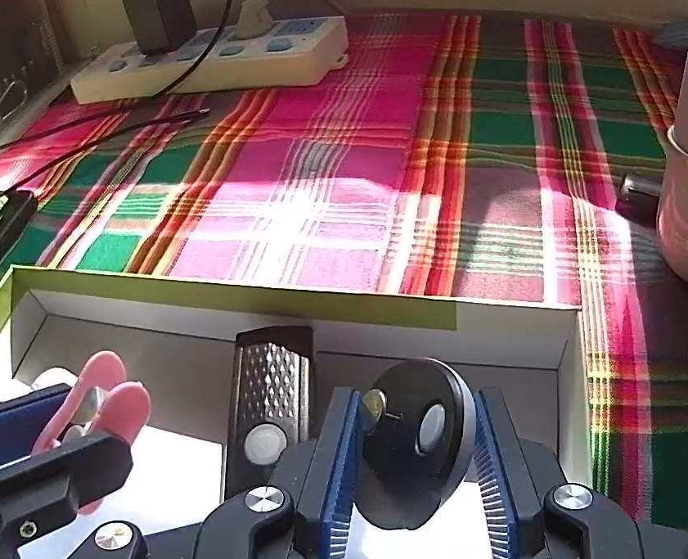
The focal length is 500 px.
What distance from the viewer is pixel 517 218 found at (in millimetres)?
215

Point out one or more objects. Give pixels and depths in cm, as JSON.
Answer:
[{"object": "black round disc", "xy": [411, 444], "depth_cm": 10.6}, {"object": "box", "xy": [293, 300], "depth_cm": 16.5}, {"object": "plaid cloth", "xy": [334, 186], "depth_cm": 24.9}]

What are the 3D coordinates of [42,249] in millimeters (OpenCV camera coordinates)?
(-186, -18, 268)

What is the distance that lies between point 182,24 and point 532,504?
0.427 meters

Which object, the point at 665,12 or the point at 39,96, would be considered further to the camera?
the point at 39,96

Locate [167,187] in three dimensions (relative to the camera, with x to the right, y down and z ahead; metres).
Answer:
(-0.104, -0.053, 0.279)

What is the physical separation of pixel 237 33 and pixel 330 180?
191 millimetres

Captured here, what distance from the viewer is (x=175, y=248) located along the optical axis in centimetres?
24.0

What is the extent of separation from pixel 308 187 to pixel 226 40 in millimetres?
196

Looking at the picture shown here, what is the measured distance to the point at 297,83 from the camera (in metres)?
0.333

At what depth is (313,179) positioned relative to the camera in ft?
0.838

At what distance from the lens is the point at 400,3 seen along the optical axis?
405 mm

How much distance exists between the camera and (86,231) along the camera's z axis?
26.9 centimetres

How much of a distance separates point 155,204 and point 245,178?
0.054 metres

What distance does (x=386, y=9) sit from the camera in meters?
0.410

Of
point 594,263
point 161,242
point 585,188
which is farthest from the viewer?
point 161,242

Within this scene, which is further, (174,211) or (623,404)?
(174,211)

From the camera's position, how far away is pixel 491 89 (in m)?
0.297
